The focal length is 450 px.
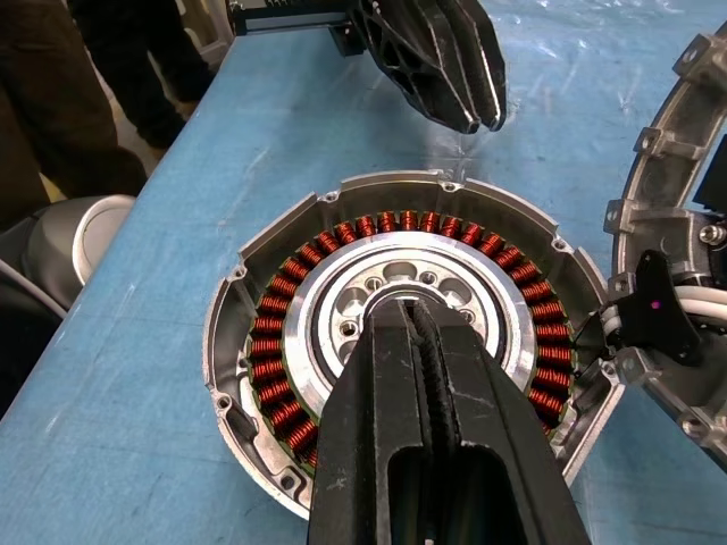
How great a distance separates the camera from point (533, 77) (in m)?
0.241

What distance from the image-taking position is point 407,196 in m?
0.133

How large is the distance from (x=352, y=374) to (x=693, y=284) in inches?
2.73

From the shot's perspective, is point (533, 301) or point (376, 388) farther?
point (533, 301)

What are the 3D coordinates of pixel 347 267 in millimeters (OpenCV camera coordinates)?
(-3, -1, 121)

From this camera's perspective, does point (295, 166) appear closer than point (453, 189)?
No

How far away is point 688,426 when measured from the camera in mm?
79

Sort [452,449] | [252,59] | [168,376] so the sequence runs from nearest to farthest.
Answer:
[452,449] → [168,376] → [252,59]

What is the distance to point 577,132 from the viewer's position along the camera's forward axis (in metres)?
0.211

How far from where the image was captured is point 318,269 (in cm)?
12.2

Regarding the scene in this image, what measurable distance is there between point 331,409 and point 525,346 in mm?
60

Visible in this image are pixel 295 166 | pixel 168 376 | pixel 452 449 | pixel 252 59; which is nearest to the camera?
pixel 452 449

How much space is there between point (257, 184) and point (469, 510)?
0.581 feet

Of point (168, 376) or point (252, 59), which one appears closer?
point (168, 376)

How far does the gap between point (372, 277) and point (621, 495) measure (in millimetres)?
89

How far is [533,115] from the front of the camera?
0.223 meters

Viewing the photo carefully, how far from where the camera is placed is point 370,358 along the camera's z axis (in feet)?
0.225

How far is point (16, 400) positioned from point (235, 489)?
8.6cm

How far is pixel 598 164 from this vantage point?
7.76 inches

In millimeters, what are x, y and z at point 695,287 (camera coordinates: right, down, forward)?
(64, 3, 84)

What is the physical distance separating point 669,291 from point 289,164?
16.8cm

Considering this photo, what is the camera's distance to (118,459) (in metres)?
0.135

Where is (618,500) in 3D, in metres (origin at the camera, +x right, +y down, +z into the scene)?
(0.070, 0.061, 0.119)
